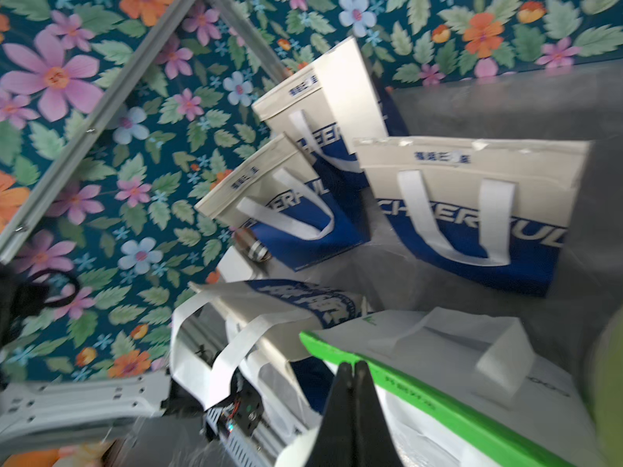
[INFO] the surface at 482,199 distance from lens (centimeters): 21.6
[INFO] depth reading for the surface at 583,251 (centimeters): 30.3
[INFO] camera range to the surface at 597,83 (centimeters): 37.0
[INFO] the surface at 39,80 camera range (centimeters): 56.4
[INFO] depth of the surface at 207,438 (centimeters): 57.0
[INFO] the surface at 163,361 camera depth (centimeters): 84.5
